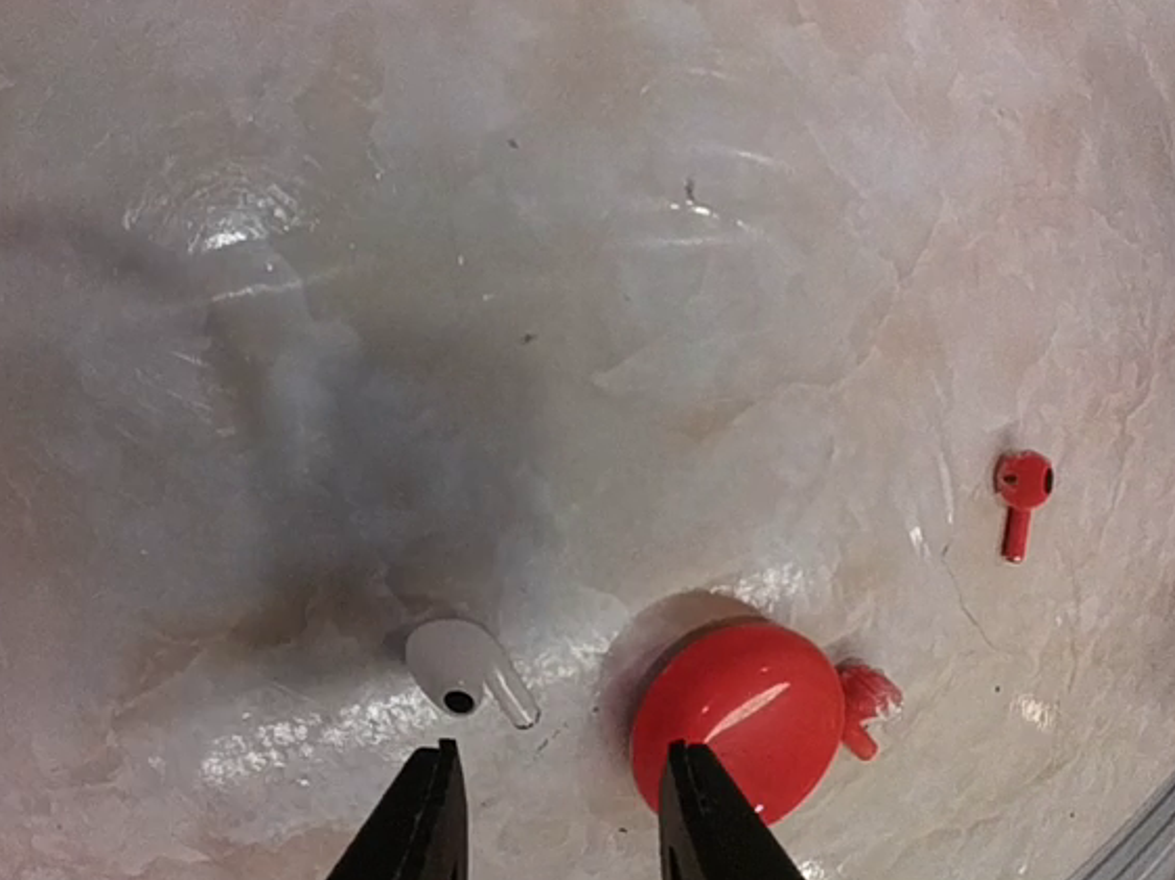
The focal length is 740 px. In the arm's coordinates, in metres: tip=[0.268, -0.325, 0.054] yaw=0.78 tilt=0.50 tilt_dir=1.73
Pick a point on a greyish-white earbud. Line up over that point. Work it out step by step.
Greyish-white earbud: pixel (458, 661)
Where the gripper would land: (487, 661)
Gap right in the picture ≈ -0.005 m
Gap up in the picture ≈ 0.001 m
Picture right, in the arm's axes = (cos(yaw), sin(yaw)) = (cos(0.78), sin(0.78)) = (0.711, 0.703)
Picture up, in the arm's axes = (-sin(yaw), cos(yaw)) = (-0.703, 0.711)
Move = gap right × picture right + gap up × picture up = -0.005 × (0.711, 0.703) + 0.001 × (-0.703, 0.711) = (-0.004, -0.003) m
New position = tip + move = (0.268, -0.325) + (-0.004, -0.003) = (0.264, -0.328) m
Distance to move = √((-0.004)² + (-0.003)²) = 0.005 m
Already lined up (within 0.02 m)? 0.005 < 0.02, so yes
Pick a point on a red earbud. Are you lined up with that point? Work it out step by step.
Red earbud: pixel (1025, 477)
Where the gripper would land: (487, 661)
Gap right in the picture ≈ 0.141 m
Gap up in the picture ≈ 0.026 m
Picture right, in the arm's axes = (cos(yaw), sin(yaw)) = (cos(0.78), sin(0.78)) = (0.711, 0.703)
Picture up, in the arm's axes = (-sin(yaw), cos(yaw)) = (-0.703, 0.711)
Move = gap right × picture right + gap up × picture up = 0.141 × (0.711, 0.703) + 0.026 × (-0.703, 0.711) = (0.082, 0.118) m
New position = tip + move = (0.268, -0.325) + (0.082, 0.118) = (0.350, -0.207) m
Distance to move = √(0.082² + 0.118²) = 0.144 m
Lined up (within 0.02 m)? 0.144 ≥ 0.02, so no
